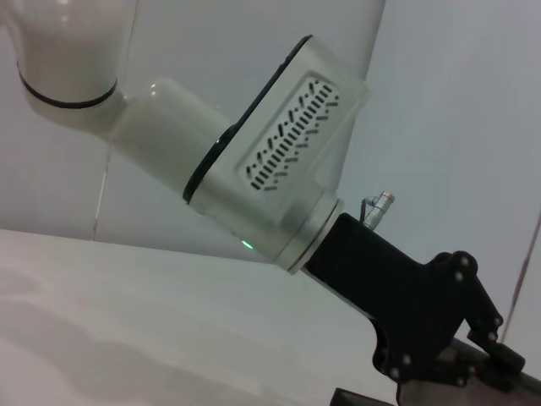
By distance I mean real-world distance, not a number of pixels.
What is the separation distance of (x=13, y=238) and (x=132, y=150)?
47.9cm

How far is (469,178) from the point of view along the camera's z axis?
25.98 inches

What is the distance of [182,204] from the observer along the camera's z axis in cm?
82.7

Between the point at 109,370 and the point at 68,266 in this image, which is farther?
the point at 68,266

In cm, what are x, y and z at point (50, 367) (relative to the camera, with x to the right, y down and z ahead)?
(-18.5, 13.3, 42.2)

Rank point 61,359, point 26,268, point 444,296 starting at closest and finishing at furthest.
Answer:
1. point 444,296
2. point 61,359
3. point 26,268

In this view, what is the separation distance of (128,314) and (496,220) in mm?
442

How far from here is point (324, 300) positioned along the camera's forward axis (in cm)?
79.0

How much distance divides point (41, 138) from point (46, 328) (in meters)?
0.330

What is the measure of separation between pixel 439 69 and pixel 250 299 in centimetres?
42.1

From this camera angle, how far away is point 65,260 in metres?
0.670

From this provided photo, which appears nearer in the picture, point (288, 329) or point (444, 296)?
point (444, 296)

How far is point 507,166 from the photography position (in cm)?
61.6

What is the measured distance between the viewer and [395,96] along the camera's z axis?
2.681 ft

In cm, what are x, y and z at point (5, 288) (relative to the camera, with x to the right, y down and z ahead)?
(-28.7, 8.8, 54.7)

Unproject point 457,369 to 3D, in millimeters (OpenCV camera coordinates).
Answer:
(107, 97, 304)

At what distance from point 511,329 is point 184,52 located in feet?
1.901

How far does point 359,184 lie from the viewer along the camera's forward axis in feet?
2.863

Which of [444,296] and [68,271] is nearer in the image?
[444,296]

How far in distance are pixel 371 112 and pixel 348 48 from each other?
117 mm

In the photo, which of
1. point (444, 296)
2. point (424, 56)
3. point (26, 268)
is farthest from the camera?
point (424, 56)

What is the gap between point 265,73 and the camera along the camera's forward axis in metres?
0.832

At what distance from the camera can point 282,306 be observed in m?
0.714
